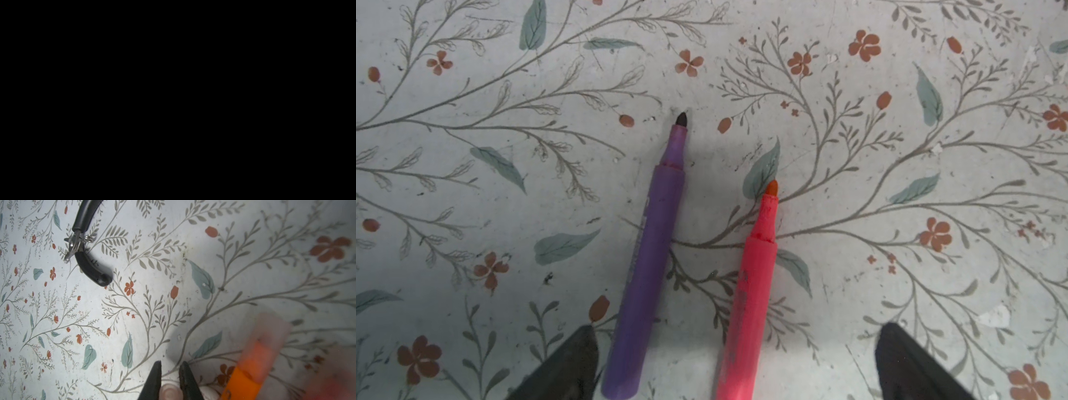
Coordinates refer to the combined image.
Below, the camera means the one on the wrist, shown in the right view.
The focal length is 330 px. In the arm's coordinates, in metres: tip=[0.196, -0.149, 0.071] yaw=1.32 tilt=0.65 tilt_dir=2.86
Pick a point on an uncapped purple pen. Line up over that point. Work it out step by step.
Uncapped purple pen: at (644, 283)
Spot straight below the gripper: (731, 300)
Error right in the image ≈ -0.038 m
Error up in the image ≈ 0.007 m
Image right, in the arm's axes = (cos(yaw), sin(yaw)) = (cos(1.32), sin(1.32)) = (0.248, 0.969)
Image up, in the arm's axes = (-sin(yaw), cos(yaw)) = (-0.969, 0.248)
Move = error right * image right + error up * image up = -0.038 * (0.248, 0.969) + 0.007 * (-0.969, 0.248) = (-0.016, -0.035) m
Target = tip + move = (0.196, -0.149) + (-0.016, -0.035) = (0.180, -0.184) m
Distance to move = sqrt((-0.016)^2 + (-0.035)^2) = 0.038 m
Lined up before moving (within 0.02 m)? 0.038 >= 0.02, so no
